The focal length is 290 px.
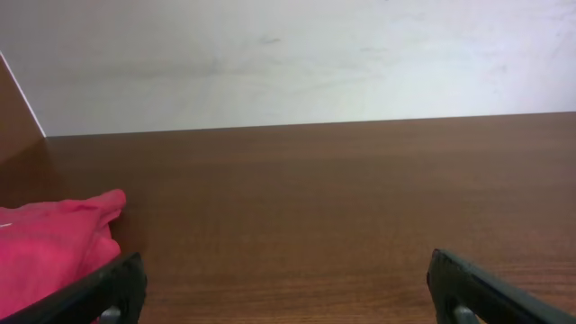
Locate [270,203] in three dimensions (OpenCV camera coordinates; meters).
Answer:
(-0.026, 0.056, 0.396)

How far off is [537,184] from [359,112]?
321 mm

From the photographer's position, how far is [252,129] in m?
0.618

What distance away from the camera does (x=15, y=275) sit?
24.1 cm

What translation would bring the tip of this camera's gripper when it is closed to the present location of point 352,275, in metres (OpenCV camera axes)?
(0.063, 0.079, 0.194)

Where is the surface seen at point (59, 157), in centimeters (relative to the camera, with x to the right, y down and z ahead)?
(-44.1, -1.1, 55.5)

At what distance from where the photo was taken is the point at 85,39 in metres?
0.547

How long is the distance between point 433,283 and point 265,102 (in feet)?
1.791

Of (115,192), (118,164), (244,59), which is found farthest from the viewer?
(244,59)

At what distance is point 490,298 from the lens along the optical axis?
67mm

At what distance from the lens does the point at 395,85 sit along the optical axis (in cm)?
58.7

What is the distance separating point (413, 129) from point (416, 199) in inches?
9.18

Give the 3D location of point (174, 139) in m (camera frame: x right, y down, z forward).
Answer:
(-0.235, -0.048, 0.594)

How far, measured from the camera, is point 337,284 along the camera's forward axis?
0.281 meters

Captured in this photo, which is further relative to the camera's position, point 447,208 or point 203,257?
point 447,208

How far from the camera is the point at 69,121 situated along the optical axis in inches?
24.76

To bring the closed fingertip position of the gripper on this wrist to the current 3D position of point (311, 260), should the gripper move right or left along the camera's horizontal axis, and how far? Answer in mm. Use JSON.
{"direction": "right", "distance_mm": 25}

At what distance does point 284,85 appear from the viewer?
0.586m

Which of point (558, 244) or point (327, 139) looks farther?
point (327, 139)

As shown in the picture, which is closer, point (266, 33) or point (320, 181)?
point (320, 181)

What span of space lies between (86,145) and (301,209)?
1.602ft

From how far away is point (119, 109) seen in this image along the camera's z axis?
0.613m

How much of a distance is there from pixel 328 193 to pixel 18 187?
19.53 inches

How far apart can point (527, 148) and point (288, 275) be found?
46.8cm

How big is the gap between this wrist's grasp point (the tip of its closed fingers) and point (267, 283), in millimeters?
210

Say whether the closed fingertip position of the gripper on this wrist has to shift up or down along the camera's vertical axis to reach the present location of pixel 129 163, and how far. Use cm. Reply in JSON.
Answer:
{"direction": "up", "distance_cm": 3.3}

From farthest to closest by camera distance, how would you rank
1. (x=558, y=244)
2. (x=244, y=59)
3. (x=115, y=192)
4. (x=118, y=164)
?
(x=244, y=59), (x=118, y=164), (x=115, y=192), (x=558, y=244)
